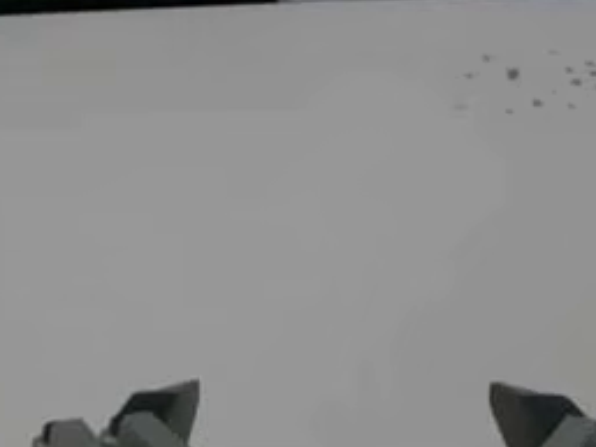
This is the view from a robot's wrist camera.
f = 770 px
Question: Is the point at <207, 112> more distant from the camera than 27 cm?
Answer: Yes.

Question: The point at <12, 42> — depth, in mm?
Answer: Approximately 634 mm.

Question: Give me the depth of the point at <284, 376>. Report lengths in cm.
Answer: About 32.3 cm from the camera.

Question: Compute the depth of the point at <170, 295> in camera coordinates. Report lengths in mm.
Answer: Approximately 369 mm.

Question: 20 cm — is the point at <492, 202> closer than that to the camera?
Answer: No.

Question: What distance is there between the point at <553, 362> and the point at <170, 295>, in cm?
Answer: approx 17.7 cm

